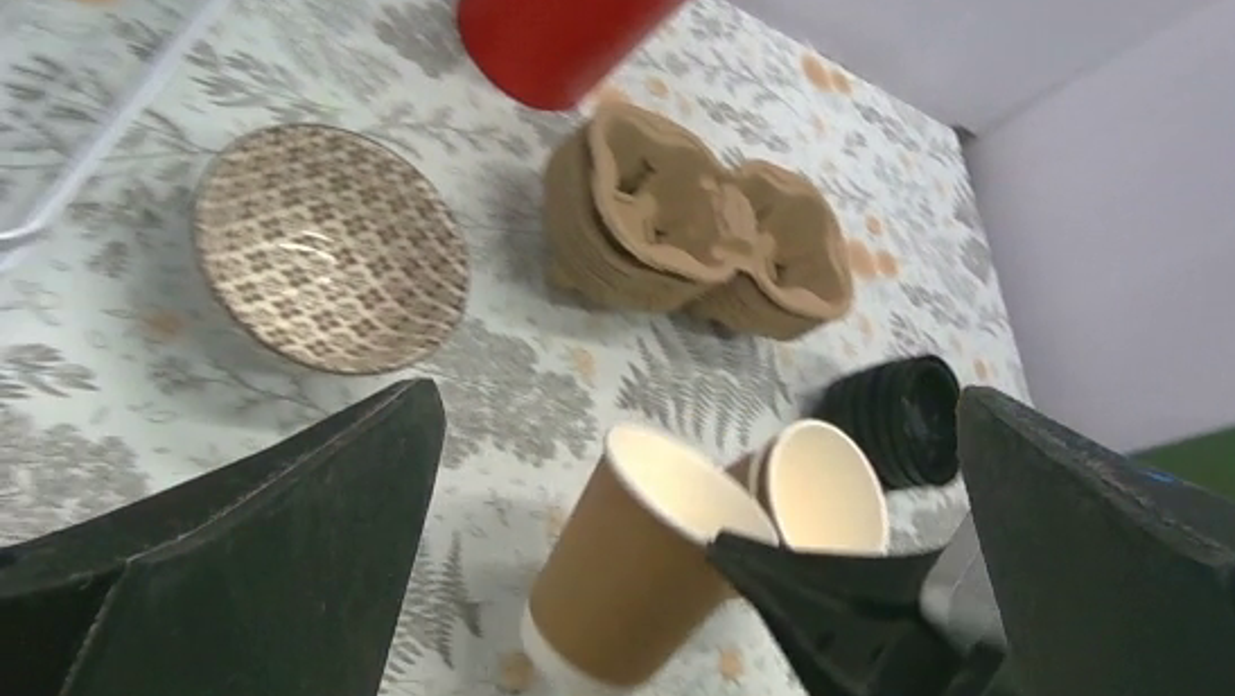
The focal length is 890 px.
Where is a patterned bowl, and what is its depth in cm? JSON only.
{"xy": [333, 251], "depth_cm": 42.3}
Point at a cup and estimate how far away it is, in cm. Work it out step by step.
Location: (628, 584)
Edge pixels: (572, 515), (694, 626)
Size in pixels = sqrt((694 - 572)^2 + (626 - 515)^2) = 165 px
True size: about 6.3 cm
Distance = focal length * true size / size in pixels = 890 * 6.3 / 165 = 34.0 cm
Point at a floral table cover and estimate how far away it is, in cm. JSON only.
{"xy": [132, 392], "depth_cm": 35.3}
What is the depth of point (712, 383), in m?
0.58
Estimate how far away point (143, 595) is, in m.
0.07
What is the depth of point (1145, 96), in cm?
91.7
